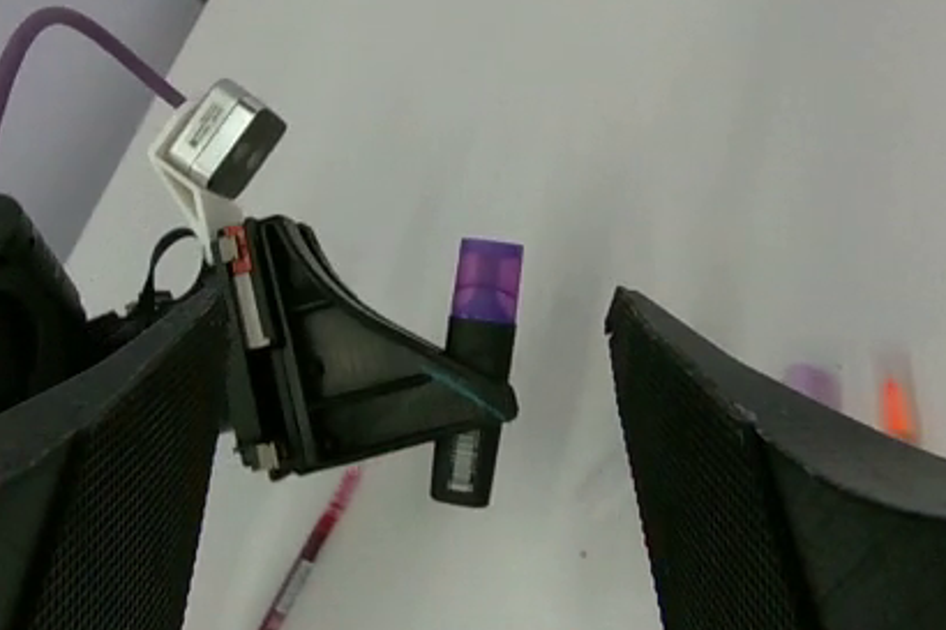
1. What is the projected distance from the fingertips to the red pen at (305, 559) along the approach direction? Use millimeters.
92mm
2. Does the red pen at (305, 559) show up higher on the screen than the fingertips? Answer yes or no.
no
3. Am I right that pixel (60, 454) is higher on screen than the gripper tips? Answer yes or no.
no
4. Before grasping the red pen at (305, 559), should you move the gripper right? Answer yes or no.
no
